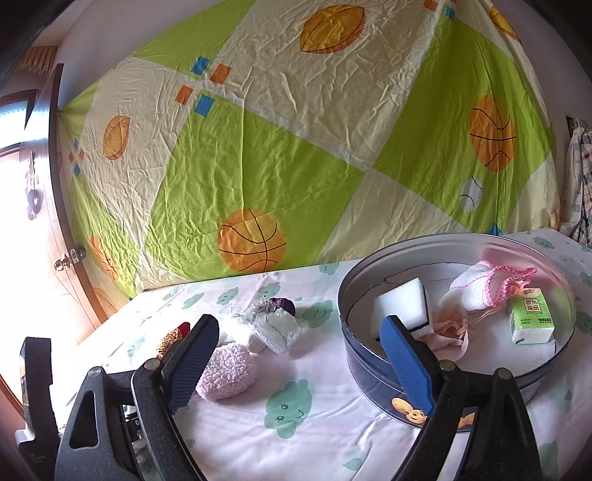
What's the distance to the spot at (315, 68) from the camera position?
0.292 metres
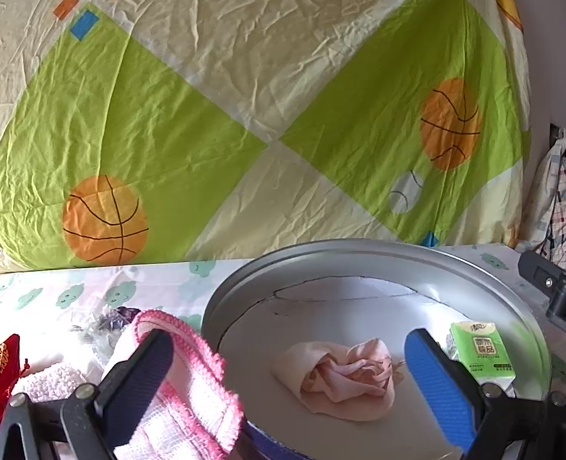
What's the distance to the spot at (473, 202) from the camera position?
0.427 metres
